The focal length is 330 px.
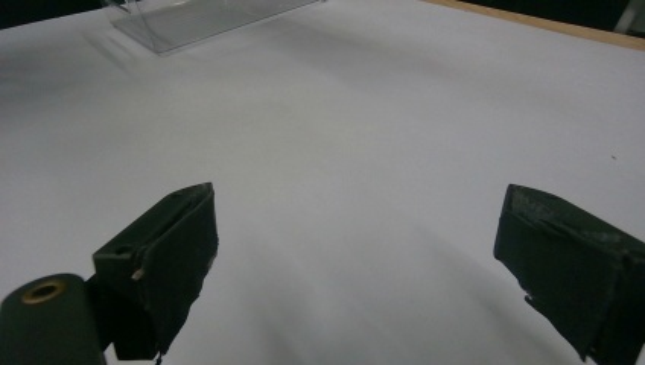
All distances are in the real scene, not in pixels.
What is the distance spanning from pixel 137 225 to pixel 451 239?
0.472 feet

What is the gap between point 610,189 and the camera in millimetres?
186

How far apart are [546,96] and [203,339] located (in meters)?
0.290

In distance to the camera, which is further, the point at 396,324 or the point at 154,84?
the point at 154,84

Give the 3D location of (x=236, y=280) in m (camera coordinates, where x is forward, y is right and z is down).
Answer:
(0.157, -0.040, 0.047)

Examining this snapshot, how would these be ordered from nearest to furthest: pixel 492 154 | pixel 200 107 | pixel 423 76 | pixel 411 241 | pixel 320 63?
pixel 411 241 < pixel 492 154 < pixel 200 107 < pixel 423 76 < pixel 320 63

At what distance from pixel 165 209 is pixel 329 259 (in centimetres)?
10.0

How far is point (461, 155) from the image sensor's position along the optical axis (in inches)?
8.36

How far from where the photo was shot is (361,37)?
0.360 meters

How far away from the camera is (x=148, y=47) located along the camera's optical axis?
366 millimetres

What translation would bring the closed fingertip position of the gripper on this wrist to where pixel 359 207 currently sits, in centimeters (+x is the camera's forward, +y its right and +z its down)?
(7.3, 1.2, 0.8)

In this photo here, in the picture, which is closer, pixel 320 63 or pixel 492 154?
pixel 492 154

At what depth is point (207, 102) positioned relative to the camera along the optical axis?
0.276 m

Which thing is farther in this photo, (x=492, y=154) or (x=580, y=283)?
(x=492, y=154)

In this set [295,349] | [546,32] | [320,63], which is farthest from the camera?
[546,32]

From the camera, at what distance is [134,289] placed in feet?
0.200

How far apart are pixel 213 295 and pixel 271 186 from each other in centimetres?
7.3

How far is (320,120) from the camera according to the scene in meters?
0.249

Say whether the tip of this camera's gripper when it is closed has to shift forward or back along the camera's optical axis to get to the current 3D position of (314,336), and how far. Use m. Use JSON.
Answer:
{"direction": "forward", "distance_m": 0.024}

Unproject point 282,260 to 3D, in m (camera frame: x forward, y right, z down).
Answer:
(0.163, -0.020, 0.039)

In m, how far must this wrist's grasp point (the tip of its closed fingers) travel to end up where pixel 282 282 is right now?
0.065

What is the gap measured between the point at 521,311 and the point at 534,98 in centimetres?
19.0

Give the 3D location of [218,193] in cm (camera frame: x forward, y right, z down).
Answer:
(19.9, -6.2, 0.7)

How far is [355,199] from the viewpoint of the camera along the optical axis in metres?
0.190

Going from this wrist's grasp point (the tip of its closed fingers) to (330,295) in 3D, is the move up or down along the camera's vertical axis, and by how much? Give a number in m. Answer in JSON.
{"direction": "down", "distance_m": 0.045}

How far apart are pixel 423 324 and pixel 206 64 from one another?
0.998 ft

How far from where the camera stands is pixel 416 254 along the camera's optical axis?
162 millimetres
